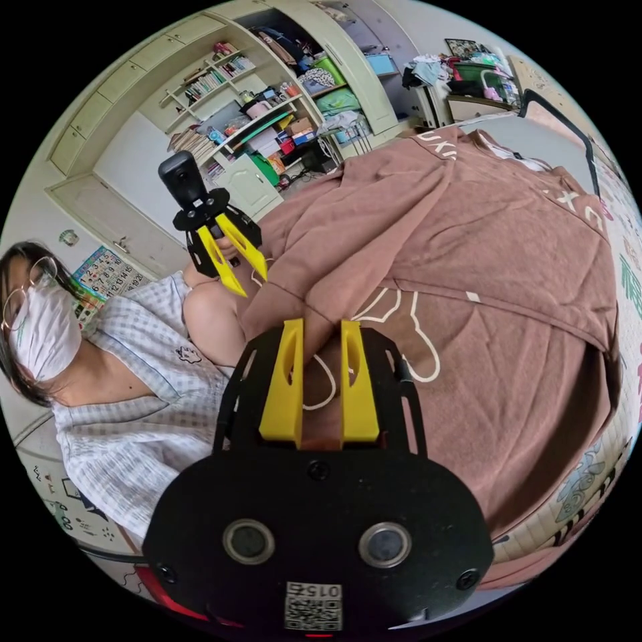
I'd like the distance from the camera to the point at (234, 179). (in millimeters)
1464 millimeters

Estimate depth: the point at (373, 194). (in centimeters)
21.0 centimeters

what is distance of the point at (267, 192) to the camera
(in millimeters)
1725 millimeters

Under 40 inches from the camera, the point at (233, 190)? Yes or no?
no

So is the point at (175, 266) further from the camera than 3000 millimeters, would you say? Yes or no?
no

